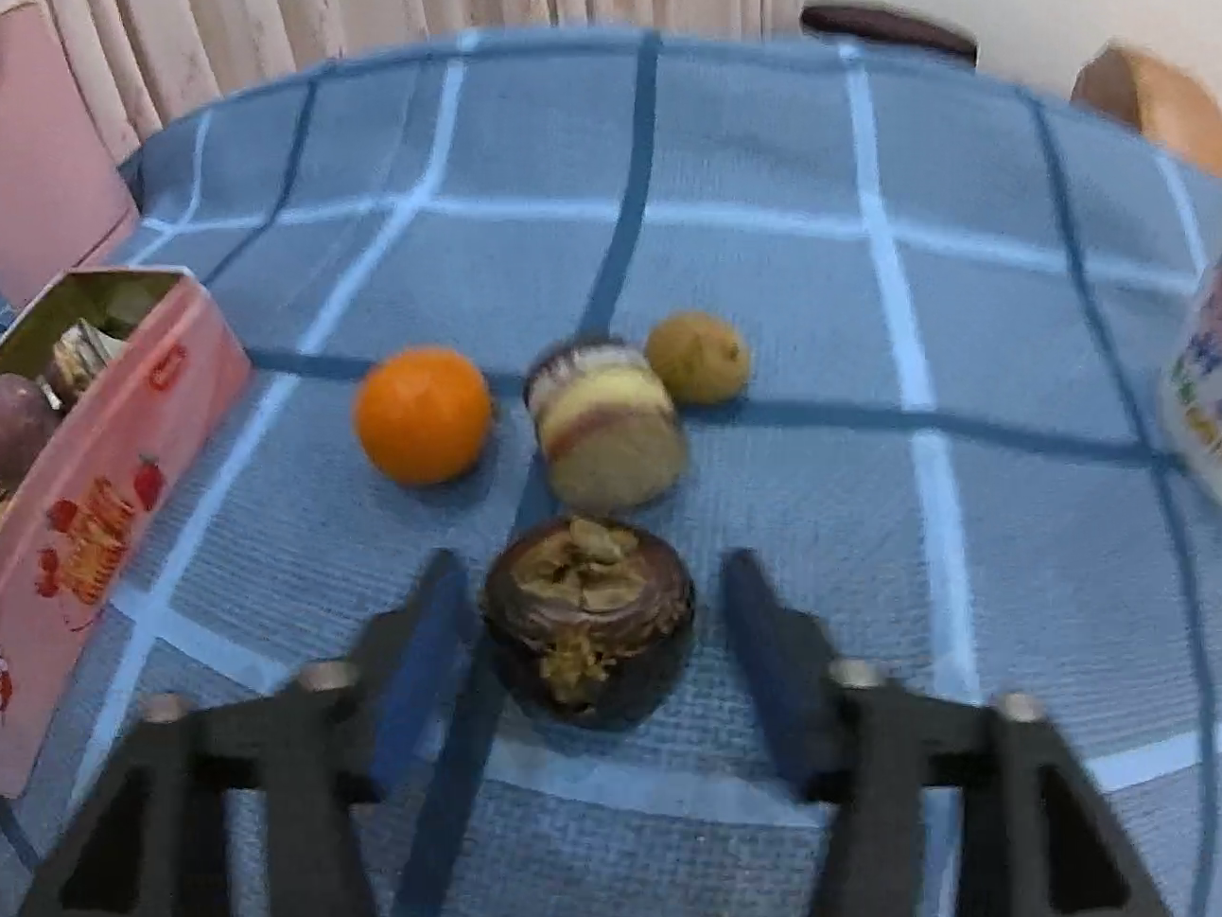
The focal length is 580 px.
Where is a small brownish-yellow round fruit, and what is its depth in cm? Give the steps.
Pixel: (704, 361)
Endpoints: (672, 315), (729, 399)
Apparent size = √((729 - 672)² + (399 - 315)²) = 102 px
Physical size ≈ 2.8 cm
Depth = focal length × physical size / apparent size = 580 × 2.8 / 102 = 15.9 cm
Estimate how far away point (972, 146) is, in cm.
20.8
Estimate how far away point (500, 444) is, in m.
0.162
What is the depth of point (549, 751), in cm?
10.7
